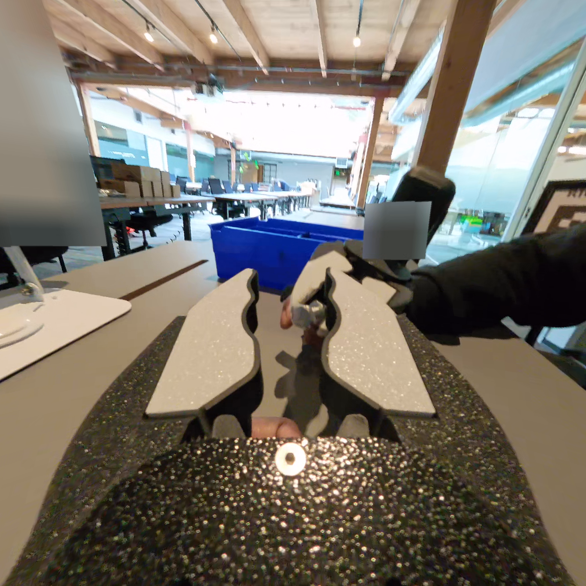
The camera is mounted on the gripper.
* **further back: point (x=112, y=29) or point (x=501, y=15):** point (x=112, y=29)
* **front-most of point (x=578, y=26), point (x=472, y=323):** point (x=472, y=323)
* **depth at point (x=168, y=261):** 0.55 m
